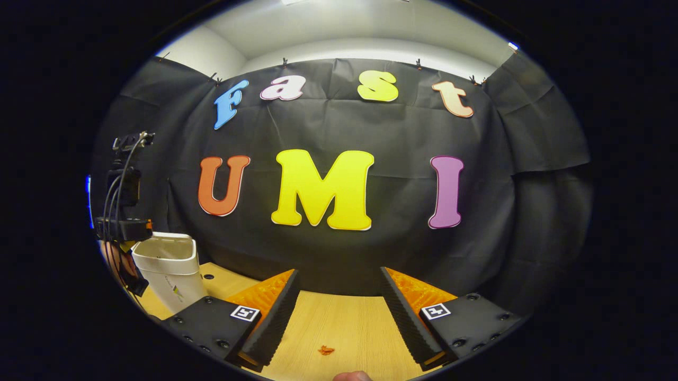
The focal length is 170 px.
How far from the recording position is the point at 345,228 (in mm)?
575

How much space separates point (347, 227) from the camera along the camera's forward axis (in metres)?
0.574

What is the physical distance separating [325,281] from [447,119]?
953 mm

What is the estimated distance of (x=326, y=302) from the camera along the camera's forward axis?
1.807ft

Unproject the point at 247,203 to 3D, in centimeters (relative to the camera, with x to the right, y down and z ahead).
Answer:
(-37.1, 3.4, 60.4)

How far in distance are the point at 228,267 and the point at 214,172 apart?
544 millimetres

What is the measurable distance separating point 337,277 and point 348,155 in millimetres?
535

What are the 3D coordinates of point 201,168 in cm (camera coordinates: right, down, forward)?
(-74.0, -17.0, 65.7)

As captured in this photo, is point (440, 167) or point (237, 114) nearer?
point (440, 167)

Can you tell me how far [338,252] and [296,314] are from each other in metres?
0.322

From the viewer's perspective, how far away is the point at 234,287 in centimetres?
52.6

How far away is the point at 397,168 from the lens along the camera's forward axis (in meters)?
0.578

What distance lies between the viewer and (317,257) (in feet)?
1.919

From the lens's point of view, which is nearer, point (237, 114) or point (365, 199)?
point (365, 199)

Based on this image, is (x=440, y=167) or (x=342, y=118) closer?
(x=440, y=167)

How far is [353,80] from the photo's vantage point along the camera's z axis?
64.9 centimetres

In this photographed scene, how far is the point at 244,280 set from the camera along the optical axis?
1.991 feet

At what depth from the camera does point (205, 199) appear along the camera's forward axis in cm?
62.6

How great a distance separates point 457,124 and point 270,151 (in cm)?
83.8

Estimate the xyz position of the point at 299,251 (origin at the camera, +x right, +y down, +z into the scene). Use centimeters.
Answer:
(-15.4, 23.8, 58.9)

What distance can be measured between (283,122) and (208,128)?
54.3 centimetres
